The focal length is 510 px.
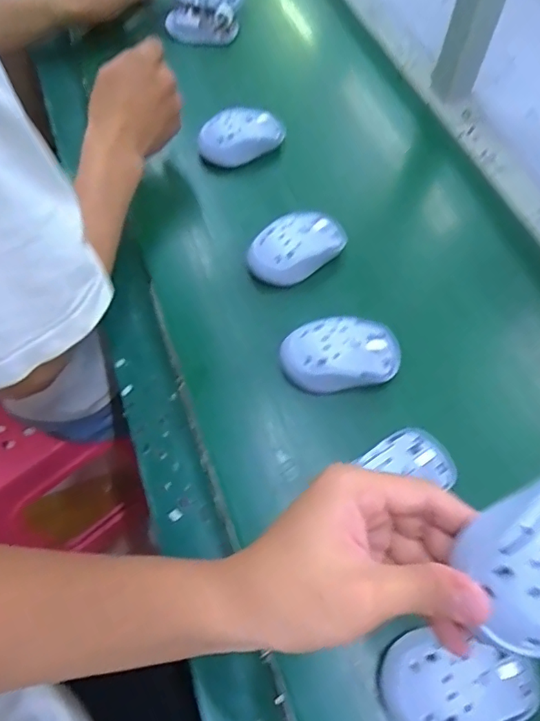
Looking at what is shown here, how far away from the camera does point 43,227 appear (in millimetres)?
325

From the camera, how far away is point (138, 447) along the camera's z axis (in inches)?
16.75

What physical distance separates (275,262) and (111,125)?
19.7 cm

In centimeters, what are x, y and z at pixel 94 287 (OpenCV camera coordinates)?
(-13.5, -5.6, 39.1)

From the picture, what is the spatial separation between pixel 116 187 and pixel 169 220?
107 mm

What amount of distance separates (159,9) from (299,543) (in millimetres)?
756

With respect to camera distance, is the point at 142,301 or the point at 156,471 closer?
the point at 156,471

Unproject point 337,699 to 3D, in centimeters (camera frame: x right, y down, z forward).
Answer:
(4.6, 23.2, 34.9)

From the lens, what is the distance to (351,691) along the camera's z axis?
35.1cm

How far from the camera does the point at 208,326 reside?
0.50m

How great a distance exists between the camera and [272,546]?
25.4 centimetres

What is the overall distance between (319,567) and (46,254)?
10.25 inches

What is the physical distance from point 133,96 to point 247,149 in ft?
0.46

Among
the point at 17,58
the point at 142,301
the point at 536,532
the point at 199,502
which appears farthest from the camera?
the point at 17,58

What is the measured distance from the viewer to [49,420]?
25.08 inches

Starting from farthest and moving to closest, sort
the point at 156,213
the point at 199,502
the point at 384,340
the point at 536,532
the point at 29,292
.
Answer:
the point at 156,213 → the point at 384,340 → the point at 199,502 → the point at 29,292 → the point at 536,532

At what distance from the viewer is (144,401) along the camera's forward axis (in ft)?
1.46

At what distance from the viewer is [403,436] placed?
0.41 m

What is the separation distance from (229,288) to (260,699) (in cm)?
35.2

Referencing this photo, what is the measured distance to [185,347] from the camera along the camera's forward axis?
482 mm

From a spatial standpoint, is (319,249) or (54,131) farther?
(54,131)

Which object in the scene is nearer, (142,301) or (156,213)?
(142,301)

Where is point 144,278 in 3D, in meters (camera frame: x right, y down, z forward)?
(-0.127, -0.083, 0.517)
